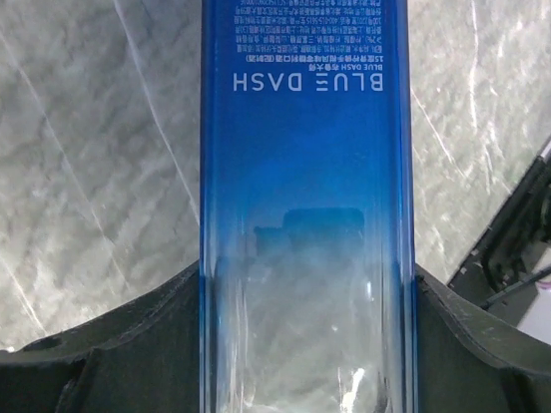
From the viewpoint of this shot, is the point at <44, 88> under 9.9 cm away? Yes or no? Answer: no
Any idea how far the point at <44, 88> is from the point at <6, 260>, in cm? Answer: roughly 6.8 cm
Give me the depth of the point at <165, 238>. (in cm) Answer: roughly 20.9 cm
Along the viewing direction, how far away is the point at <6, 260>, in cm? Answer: roughly 18.0 cm
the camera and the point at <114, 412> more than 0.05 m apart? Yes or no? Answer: yes
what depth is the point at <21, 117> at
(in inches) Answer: roughly 6.8 in
